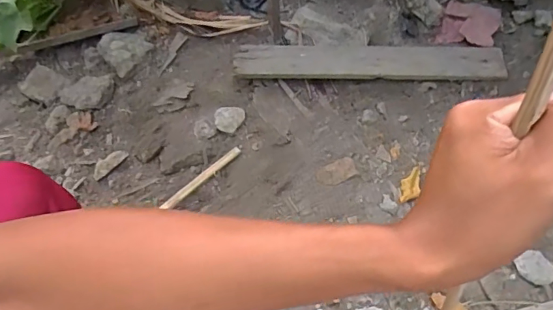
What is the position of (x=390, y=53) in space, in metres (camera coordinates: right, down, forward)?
(0.259, -0.231, 1.093)

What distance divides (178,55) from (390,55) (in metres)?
0.50

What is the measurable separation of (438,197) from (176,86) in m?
0.94

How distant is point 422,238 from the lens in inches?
10.07

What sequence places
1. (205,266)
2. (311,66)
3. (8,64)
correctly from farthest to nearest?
(8,64), (311,66), (205,266)

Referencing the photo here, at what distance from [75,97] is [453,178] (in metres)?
1.02

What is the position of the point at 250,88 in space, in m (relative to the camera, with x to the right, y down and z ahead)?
(-0.058, -0.149, 1.083)

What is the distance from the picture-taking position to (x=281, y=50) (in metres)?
1.11

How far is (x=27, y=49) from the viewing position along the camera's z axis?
3.815 feet

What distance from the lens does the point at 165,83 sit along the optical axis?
1.12 metres

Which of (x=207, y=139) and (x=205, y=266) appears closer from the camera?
(x=205, y=266)

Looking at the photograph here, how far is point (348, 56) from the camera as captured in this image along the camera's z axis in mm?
1091

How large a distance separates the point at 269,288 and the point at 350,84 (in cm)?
85.5

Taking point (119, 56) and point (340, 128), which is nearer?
point (340, 128)

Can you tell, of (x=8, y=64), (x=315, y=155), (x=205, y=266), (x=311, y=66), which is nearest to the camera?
(x=205, y=266)

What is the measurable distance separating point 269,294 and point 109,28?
108.0 centimetres

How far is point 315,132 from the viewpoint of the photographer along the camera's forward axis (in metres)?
1.01

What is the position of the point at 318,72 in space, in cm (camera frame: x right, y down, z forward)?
(9.4, -18.5, 107.5)

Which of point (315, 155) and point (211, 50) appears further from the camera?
point (211, 50)

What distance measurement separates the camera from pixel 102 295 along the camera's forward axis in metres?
0.27

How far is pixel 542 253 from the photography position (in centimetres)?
82.9

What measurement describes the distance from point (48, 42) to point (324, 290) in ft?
3.78

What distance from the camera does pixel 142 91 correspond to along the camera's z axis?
1.11 m
